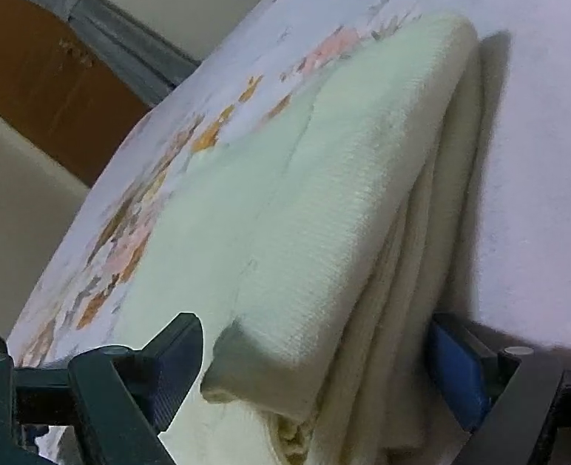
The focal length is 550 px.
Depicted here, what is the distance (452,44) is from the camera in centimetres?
15.2

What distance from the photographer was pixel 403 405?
11.2 cm

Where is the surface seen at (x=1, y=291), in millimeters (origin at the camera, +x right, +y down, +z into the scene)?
(-1397, 307, 2465)

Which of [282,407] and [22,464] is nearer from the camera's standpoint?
[22,464]

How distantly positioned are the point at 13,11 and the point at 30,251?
3.922 ft

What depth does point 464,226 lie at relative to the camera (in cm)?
13.3

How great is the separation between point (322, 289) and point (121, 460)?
0.064 m

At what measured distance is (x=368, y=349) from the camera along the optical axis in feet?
0.377

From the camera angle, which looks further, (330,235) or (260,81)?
(260,81)

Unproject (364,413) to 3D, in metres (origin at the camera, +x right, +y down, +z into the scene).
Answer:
(0.016, 0.038, 0.110)

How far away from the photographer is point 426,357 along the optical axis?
0.384 feet

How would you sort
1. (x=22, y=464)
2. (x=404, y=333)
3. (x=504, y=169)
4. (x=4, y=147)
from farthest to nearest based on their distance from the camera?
(x=4, y=147) → (x=504, y=169) → (x=404, y=333) → (x=22, y=464)

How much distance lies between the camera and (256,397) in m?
0.114

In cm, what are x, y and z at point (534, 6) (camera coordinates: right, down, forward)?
(9.2, -8.3, 17.8)

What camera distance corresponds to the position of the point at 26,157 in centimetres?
276.9

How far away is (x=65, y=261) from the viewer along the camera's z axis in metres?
0.949

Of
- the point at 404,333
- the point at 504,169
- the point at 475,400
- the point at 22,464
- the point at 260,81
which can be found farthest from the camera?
the point at 260,81

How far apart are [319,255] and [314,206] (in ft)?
0.058

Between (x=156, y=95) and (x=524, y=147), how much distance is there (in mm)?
1993

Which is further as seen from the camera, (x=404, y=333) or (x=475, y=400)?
(x=404, y=333)

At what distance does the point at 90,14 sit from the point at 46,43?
439 millimetres

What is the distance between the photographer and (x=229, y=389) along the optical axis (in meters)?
0.119

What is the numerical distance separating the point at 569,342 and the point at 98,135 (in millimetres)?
2638
